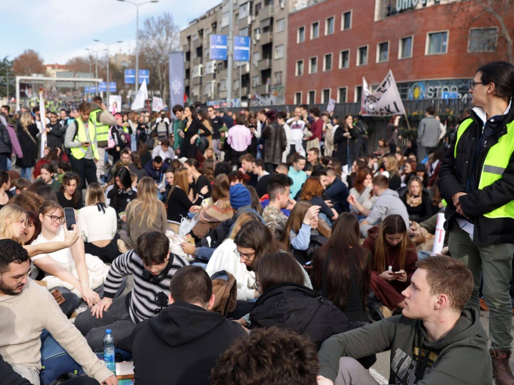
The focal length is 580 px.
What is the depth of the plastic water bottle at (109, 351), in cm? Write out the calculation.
Edges: (110, 328), (113, 373)
Physical size: about 38.8 cm
Size in the image = sqrt((113 - 110)^2 + (373 - 328)^2) = 45 px
Distance = focal length * physical size / size in the image = 580 * 38.8 / 45 = 500.1 cm
